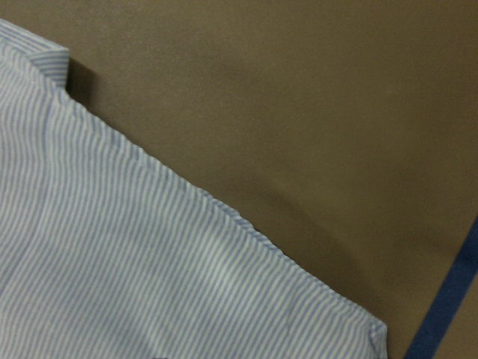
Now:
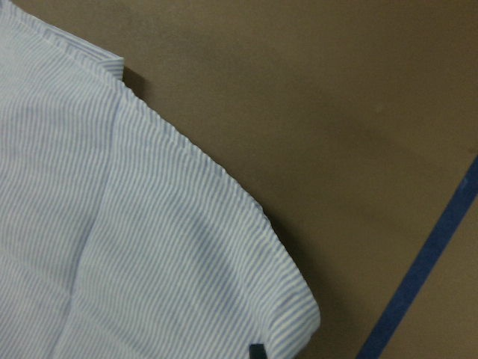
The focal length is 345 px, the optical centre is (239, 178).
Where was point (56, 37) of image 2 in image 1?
out of view
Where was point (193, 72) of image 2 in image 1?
[154, 65]
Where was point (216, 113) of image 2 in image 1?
[182, 113]
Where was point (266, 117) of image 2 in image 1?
[241, 116]
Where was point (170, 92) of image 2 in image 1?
[126, 89]
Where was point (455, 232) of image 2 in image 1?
out of view
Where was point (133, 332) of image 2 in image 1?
out of view
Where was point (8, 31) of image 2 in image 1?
out of view
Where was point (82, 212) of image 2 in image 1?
[14, 237]
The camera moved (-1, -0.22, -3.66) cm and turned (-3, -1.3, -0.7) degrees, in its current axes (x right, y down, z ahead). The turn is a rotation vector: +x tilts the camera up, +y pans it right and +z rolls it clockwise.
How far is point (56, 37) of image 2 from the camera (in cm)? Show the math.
In image 1: out of view, so can't triangulate
Depth by eye ≈ 21.1 cm
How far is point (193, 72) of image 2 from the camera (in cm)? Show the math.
In image 1: (154, 65)
Lens distortion: small
With the camera's turn undone = (154, 65) rotated by (3, 1.3, 0.7) degrees = (162, 44)
Disparity in x = 162 − 193 = -31 px
Pixels from centre = 162 − 239 = -77 px
Depth = (focal length × move right − pixels from centre × move ahead) / disparity = (345 × (-1) − (-77) × (-3.66)) / (-31) = (-345 − 281.82) / (-31) = -626.82 / (-31) = 20.2 cm
